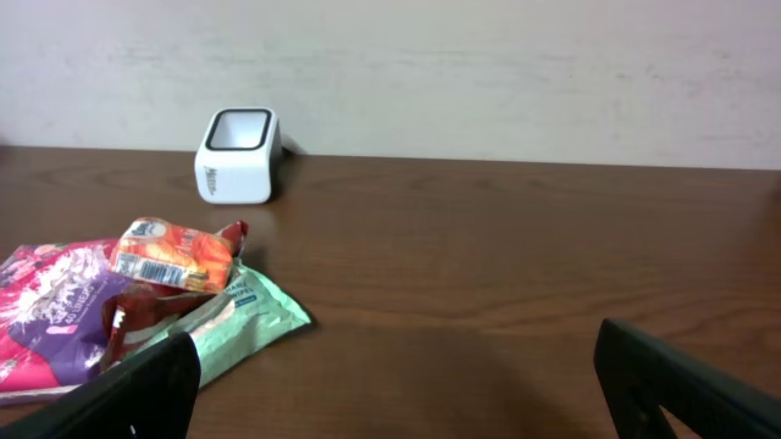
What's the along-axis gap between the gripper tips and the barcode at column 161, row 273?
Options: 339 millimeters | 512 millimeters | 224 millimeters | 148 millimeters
148 millimeters

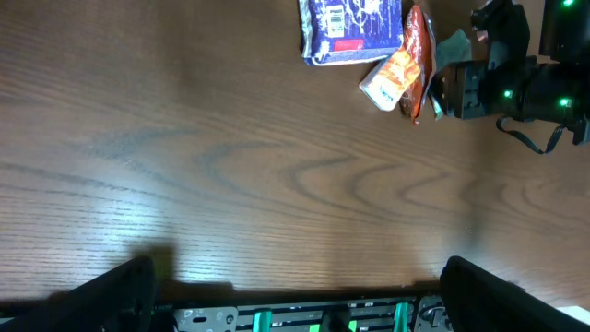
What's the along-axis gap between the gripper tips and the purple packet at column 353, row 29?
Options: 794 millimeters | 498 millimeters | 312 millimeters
312 millimeters

